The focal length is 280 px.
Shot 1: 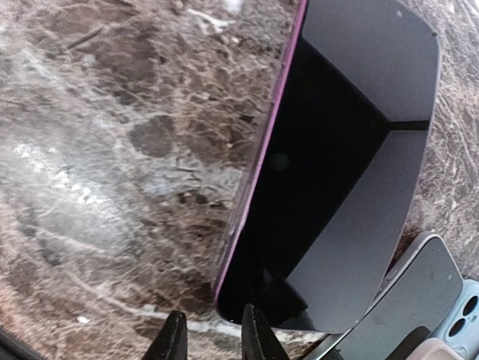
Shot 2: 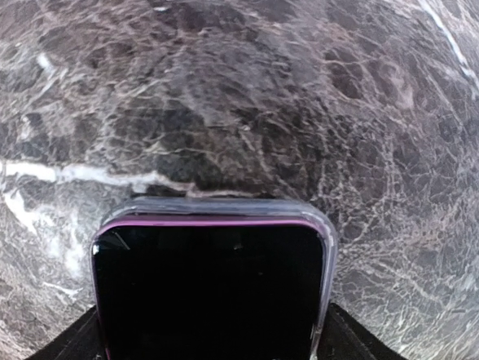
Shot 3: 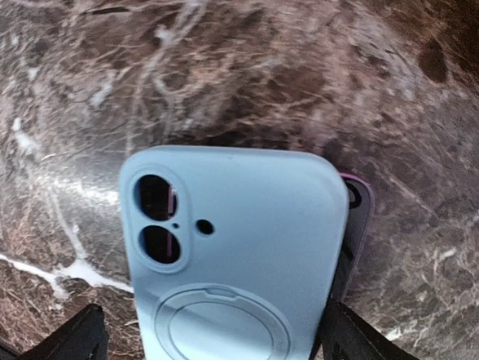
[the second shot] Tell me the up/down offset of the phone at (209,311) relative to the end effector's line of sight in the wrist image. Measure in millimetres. up by 12
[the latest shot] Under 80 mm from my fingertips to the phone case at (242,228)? Yes
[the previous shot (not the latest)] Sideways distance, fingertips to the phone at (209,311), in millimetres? left by 2
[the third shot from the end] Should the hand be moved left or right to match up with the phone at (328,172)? right
